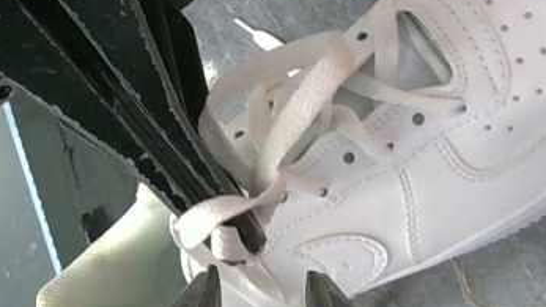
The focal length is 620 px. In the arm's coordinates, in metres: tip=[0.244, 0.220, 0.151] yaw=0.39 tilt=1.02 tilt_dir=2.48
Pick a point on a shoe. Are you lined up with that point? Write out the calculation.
Shoe: at (542, 41)
Where the gripper would land, going straight down: (436, 253)
Error right in the image ≈ 0.043 m
Error up in the image ≈ 0.068 m
Image right, in the arm's axes = (cos(yaw), sin(yaw)) = (cos(0.39), sin(0.39)) = (0.925, 0.380)
Image up, in the arm's axes = (-sin(yaw), cos(yaw)) = (-0.380, 0.925)
Move = error right · image right + error up · image up = 0.043 · (0.925, 0.380) + 0.068 · (-0.380, 0.925) = (0.014, 0.079) m
New position = tip + move = (0.244, 0.220) + (0.014, 0.079) = (0.258, 0.299) m
Distance to move = √(0.014² + 0.079²) = 0.080 m
Lined up (within 0.02 m)? 0.080 ≥ 0.02, so no
